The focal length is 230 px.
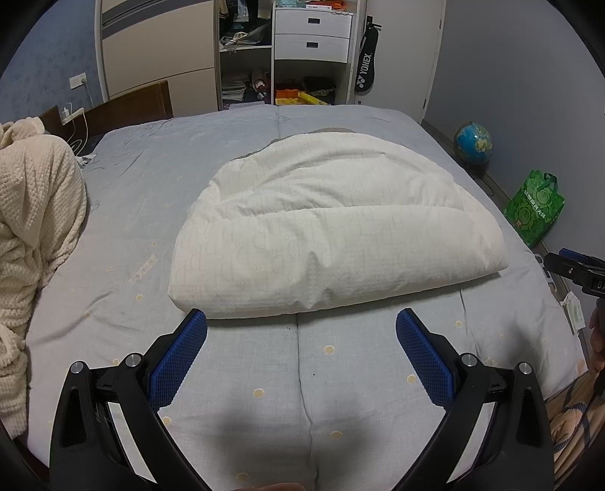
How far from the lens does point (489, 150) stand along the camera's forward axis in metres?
1.077

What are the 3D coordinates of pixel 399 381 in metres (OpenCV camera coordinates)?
(0.113, 0.149, 0.221)

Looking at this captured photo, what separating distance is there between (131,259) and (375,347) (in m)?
0.405

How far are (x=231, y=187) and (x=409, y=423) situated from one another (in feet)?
1.234

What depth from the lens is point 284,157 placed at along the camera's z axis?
0.295m

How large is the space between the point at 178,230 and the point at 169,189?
0.154 meters

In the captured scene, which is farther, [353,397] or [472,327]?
[472,327]

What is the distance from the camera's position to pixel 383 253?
0.249 metres

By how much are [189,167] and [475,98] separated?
6.966 ft

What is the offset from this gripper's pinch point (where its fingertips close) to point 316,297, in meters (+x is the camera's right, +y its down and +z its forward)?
(0.016, 0.016, 0.119)

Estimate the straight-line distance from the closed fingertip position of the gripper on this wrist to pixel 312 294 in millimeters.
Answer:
119

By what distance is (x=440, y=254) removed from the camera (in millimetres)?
259

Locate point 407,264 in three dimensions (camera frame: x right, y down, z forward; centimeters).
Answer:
(12.4, 1.6, 25.5)

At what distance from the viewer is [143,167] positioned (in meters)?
0.531

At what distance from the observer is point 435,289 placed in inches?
12.14

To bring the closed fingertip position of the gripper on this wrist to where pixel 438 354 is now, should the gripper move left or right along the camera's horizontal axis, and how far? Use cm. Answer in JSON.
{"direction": "right", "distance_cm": 5.2}

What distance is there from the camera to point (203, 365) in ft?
0.759

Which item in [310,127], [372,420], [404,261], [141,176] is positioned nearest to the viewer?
[372,420]

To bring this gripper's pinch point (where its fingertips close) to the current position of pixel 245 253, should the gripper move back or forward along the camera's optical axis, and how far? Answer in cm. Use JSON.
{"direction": "forward", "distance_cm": 10.4}

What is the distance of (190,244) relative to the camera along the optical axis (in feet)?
0.805

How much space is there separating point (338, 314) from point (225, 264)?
15.0 cm

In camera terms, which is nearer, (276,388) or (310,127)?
(276,388)

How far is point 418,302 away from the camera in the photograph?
11.58 inches

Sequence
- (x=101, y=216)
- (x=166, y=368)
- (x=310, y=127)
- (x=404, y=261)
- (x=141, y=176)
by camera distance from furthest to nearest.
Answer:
(x=310, y=127), (x=141, y=176), (x=101, y=216), (x=404, y=261), (x=166, y=368)

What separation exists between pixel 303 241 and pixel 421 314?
0.191m

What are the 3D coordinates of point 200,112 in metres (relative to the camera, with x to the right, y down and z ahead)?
(-0.664, -0.909, 1.233)

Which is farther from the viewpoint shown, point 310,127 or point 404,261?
point 310,127
